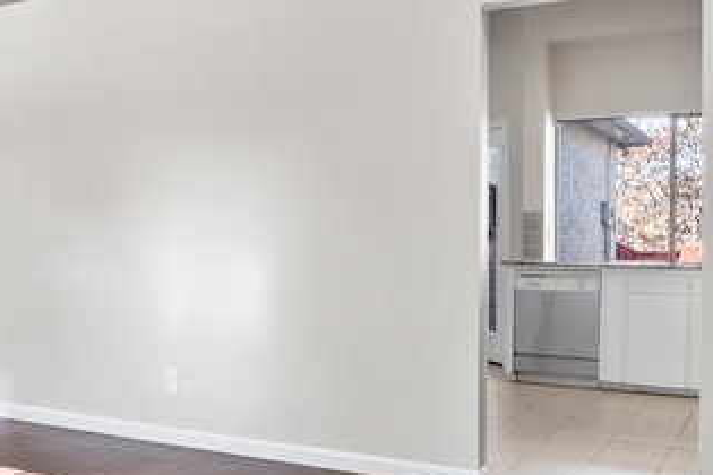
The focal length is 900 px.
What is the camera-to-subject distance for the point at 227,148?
4.43 meters

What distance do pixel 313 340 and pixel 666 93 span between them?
14.6 ft

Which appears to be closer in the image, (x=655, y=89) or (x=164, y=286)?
(x=164, y=286)

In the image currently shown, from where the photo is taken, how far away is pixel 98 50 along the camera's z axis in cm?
475

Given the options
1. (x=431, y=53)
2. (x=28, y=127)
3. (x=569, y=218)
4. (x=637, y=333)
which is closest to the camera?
(x=431, y=53)

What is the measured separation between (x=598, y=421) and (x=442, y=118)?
2435 millimetres

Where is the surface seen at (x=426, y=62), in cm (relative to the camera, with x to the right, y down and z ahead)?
(29, -76, 400)

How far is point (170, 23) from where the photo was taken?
454 centimetres

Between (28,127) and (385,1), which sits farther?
(28,127)

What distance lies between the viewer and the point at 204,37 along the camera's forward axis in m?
4.45

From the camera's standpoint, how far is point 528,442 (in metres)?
4.93

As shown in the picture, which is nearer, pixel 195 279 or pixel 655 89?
pixel 195 279

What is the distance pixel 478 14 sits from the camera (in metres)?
3.90

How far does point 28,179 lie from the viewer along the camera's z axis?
500 centimetres

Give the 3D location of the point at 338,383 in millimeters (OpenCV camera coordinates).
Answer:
(-91, 678, 4189)

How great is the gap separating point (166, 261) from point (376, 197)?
1215mm

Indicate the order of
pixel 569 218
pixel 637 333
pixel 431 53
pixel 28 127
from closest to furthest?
pixel 431 53 → pixel 28 127 → pixel 637 333 → pixel 569 218

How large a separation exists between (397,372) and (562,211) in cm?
418

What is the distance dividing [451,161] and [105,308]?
2068 millimetres

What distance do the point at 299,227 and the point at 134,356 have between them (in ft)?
3.98

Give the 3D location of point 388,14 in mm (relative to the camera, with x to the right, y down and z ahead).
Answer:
(130, -992, 4073)

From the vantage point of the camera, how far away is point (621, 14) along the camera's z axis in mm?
7238

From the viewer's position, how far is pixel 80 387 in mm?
4838
